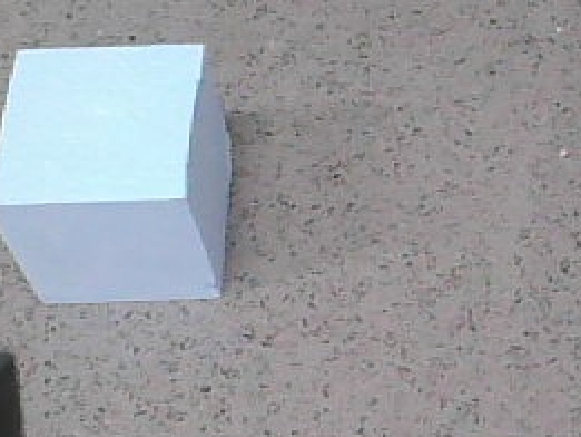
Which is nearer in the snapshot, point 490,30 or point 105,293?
point 105,293

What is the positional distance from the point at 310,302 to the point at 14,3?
19.2 centimetres

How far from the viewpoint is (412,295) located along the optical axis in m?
0.362

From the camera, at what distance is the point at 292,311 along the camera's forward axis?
1.196ft

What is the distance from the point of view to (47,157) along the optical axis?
1.091 feet

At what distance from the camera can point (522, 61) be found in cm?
41.1

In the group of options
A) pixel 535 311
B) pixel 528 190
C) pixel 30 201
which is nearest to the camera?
pixel 30 201

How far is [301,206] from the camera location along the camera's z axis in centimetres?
38.7

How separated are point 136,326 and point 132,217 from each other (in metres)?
0.054

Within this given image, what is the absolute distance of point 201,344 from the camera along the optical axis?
0.362 metres

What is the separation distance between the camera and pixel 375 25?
1.414 feet

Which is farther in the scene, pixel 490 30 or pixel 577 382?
pixel 490 30

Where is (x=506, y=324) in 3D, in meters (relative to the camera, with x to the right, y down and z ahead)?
(0.070, 0.034, 0.351)

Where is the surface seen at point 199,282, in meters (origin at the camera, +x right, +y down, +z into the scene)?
(-0.030, 0.021, 0.362)

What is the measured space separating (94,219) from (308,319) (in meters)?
0.078

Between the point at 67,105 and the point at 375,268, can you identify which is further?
the point at 375,268

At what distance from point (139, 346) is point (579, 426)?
0.143 m

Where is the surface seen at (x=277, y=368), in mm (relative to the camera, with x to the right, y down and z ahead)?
(-4, 48, 354)

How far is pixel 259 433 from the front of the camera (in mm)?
342

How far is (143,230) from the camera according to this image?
336mm

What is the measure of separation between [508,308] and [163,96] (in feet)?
0.426

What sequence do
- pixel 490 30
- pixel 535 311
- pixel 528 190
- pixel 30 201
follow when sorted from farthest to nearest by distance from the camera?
pixel 490 30 > pixel 528 190 > pixel 535 311 > pixel 30 201
